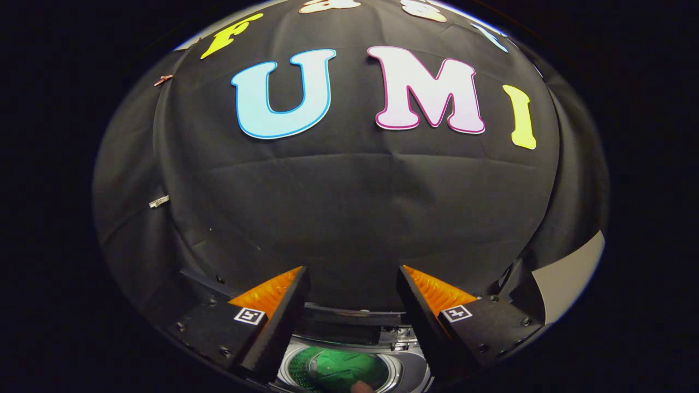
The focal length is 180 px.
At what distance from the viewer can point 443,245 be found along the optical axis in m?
0.554

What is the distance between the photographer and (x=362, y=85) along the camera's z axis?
353mm

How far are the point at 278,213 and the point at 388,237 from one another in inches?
13.62

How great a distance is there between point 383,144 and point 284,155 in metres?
0.261

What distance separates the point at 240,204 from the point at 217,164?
17.4 cm

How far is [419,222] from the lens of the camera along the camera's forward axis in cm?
51.7

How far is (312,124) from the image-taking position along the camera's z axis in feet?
1.313

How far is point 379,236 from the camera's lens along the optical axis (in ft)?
1.766

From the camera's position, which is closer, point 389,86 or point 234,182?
point 389,86

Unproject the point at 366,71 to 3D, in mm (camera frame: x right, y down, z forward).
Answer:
(31, -385, 332)

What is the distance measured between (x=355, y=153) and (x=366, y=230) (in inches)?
10.13

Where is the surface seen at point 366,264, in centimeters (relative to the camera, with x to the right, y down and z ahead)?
(4.5, 24.1, 58.8)

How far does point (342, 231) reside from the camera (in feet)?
1.740

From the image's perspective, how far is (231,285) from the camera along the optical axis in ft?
2.361

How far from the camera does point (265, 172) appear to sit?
453 millimetres

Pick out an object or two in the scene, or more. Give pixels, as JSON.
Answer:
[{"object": "lid", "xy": [355, 317]}, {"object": "washer", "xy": [407, 367]}]

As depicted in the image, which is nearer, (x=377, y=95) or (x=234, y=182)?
(x=377, y=95)

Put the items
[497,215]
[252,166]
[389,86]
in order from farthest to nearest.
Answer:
[497,215]
[252,166]
[389,86]
